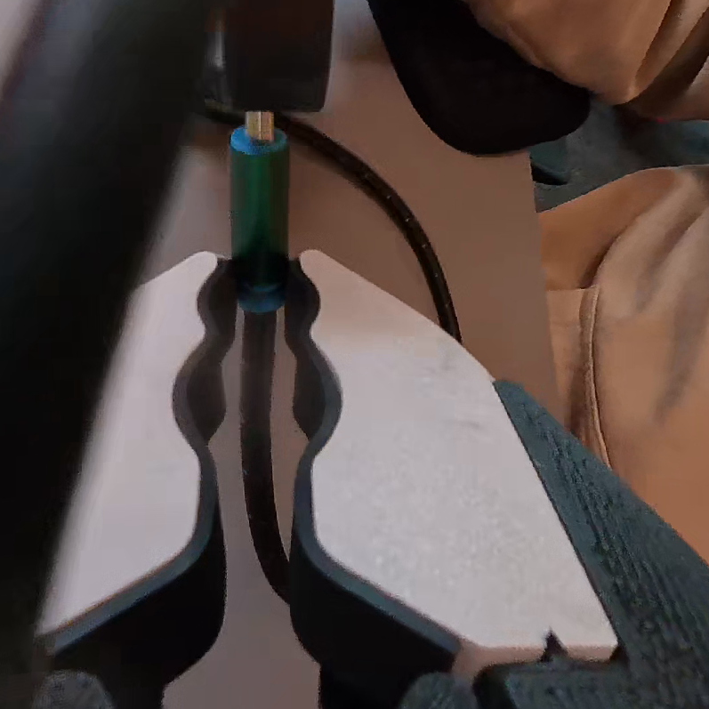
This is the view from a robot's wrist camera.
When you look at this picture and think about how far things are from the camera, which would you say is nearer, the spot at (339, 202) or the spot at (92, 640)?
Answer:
the spot at (92, 640)
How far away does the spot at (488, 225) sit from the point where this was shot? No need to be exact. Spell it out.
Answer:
fourteen inches
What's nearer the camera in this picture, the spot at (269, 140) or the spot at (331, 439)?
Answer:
the spot at (331, 439)
